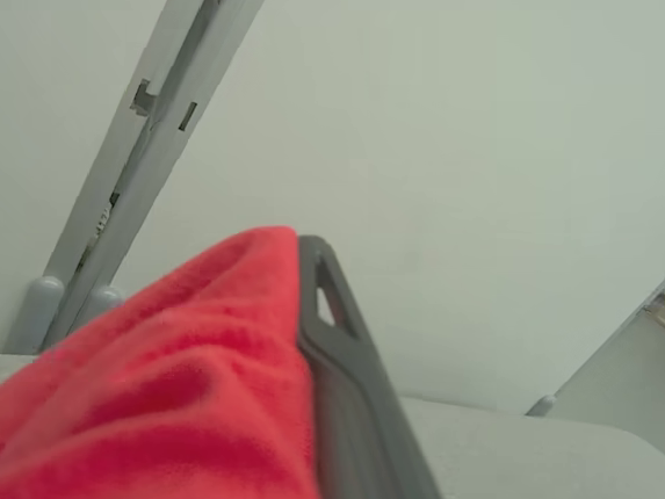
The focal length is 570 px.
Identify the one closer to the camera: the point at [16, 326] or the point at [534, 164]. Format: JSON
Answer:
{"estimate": "point at [16, 326]"}
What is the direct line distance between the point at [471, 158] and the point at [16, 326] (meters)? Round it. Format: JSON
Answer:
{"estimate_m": 0.62}
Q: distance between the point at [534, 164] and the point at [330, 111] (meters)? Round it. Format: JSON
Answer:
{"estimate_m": 0.34}
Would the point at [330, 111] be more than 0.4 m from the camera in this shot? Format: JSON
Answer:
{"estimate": true}
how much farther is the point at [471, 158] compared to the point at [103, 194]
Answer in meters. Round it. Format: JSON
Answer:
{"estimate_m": 0.17}
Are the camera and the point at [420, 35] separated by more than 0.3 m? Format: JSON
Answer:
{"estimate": true}
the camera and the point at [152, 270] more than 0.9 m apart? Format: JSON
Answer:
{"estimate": false}
